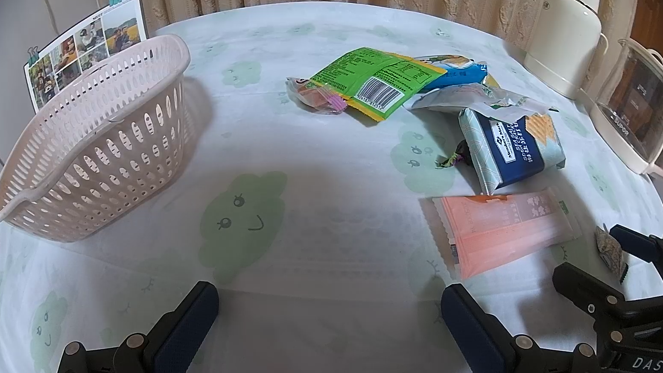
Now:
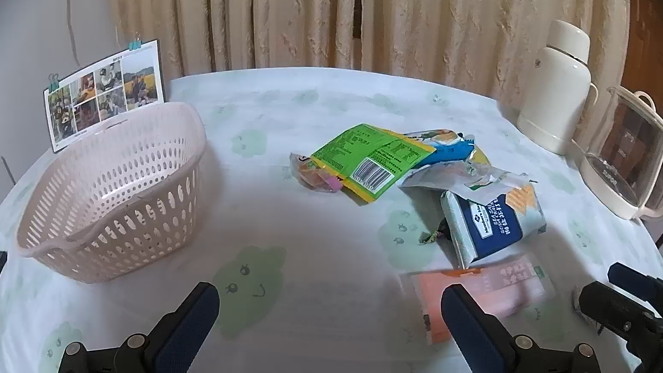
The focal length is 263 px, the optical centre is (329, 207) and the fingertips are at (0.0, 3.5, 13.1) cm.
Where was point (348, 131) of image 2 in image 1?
[350, 53]
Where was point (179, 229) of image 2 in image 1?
[162, 161]
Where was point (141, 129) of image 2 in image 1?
[122, 70]
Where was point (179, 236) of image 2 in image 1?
[163, 171]
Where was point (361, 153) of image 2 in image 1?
[366, 73]
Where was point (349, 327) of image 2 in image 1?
[365, 261]
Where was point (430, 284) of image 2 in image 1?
[455, 209]
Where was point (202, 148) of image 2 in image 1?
[185, 64]
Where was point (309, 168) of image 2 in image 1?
[309, 88]
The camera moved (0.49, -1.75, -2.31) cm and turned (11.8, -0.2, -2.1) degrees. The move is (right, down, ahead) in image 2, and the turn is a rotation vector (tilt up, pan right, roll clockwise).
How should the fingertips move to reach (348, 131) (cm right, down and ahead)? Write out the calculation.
Same point in image 1: (350, 53)
Lens distortion: too large to triangulate
Estimated depth ≈ 26.3 cm
Right of the camera ≈ 2.0 cm
Down from the camera ≈ -7.9 cm
Offset = (right, down, depth) − fingertips = (2.0, -7.9, 26.3) − (0.0, 3.5, 13.1) = (2.0, -11.4, 13.2) cm
Would the fingertips close on that exact spot? no
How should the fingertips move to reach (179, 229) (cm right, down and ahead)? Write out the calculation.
Same point in image 1: (162, 161)
Lens distortion: too large to triangulate
Estimated depth ≈ 15.1 cm
Right of the camera ≈ -9.7 cm
Down from the camera ≈ 1.4 cm
Offset = (right, down, depth) − fingertips = (-9.7, 1.4, 15.1) − (0.0, 3.5, 13.1) = (-9.7, -2.1, 2.0) cm
Would the fingertips close on that exact spot? no
